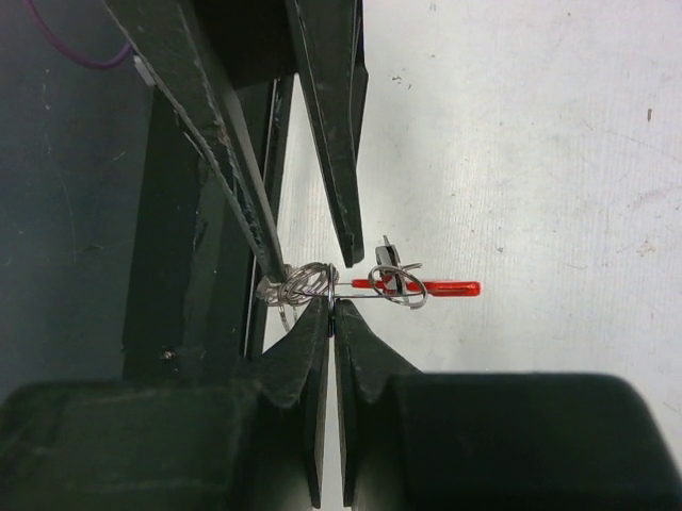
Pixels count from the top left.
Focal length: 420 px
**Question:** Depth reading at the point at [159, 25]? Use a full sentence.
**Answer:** The estimated depth of the point at [159, 25] from the camera is 9.4 cm.

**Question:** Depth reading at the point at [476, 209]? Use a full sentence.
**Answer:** The estimated depth of the point at [476, 209] from the camera is 40.3 cm.

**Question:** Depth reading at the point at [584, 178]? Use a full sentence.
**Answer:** The estimated depth of the point at [584, 178] from the camera is 39.0 cm.

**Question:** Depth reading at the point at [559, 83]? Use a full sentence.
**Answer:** The estimated depth of the point at [559, 83] from the camera is 40.0 cm.

